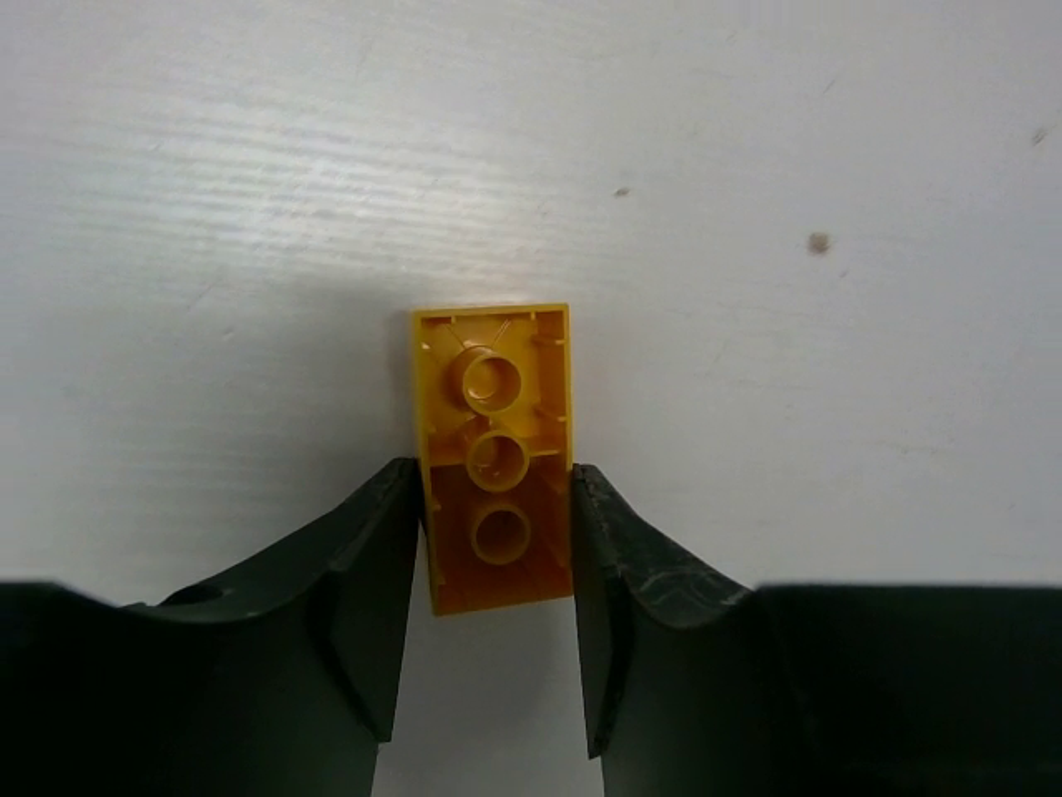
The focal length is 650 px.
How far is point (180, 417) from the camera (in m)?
0.141
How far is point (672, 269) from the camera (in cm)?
16.0
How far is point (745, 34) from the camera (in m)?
0.154
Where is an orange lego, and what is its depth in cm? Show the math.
Position in the image: (492, 369)
Edge pixels: (419, 462), (572, 455)
Span in the image = sqrt((572 - 419)**2 + (462 - 455)**2) = 153 px
Real span ~ 3.2 cm
Depth = focal length * real span / span in the image = 650 * 3.2 / 153 = 13.6 cm
